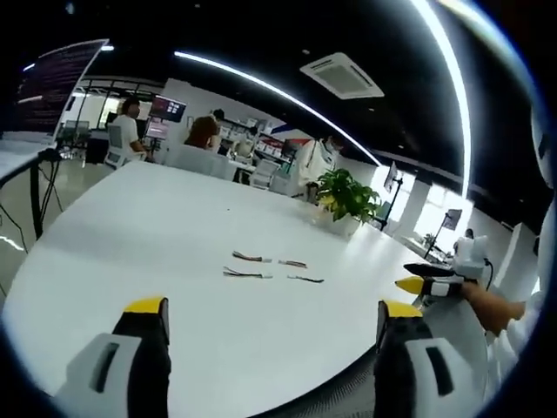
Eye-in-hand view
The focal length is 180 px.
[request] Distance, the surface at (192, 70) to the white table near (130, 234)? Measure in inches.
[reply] Roughly 207.3 inches
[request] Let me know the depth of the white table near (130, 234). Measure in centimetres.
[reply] Roughly 28.7 centimetres
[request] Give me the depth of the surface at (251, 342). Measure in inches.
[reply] Roughly 7.8 inches
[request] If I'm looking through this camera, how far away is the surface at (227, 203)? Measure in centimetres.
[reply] Roughly 72.8 centimetres
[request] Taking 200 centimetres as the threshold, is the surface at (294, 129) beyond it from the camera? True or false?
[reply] True
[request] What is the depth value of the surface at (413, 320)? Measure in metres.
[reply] Roughly 0.071 metres
